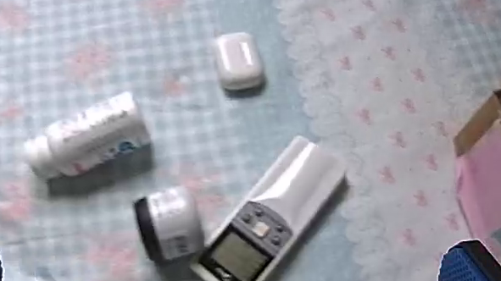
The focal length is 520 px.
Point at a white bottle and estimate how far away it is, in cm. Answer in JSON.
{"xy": [91, 135], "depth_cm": 43.1}
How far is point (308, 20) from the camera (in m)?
0.541
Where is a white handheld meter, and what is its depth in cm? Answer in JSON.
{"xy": [272, 220], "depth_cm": 42.8}
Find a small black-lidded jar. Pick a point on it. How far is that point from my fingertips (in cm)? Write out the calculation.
Where the fingertips would meet: at (221, 229), depth ≈ 13.1 cm
Small black-lidded jar: at (169, 224), depth ≈ 39.2 cm
Ahead = object depth - fingertip depth = 39.2 - 13.1 = 26.1 cm
Right of the fingertips ≈ -4.1 cm
Down from the fingertips ≈ 6.6 cm
Straight-line distance = √(ahead² + right² + down²) = √(26.1² + (-4.1)² + 6.6²) = 27.2 cm
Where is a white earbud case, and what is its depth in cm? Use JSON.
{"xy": [238, 61], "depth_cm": 49.9}
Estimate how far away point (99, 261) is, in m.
0.423
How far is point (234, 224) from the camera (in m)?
0.427
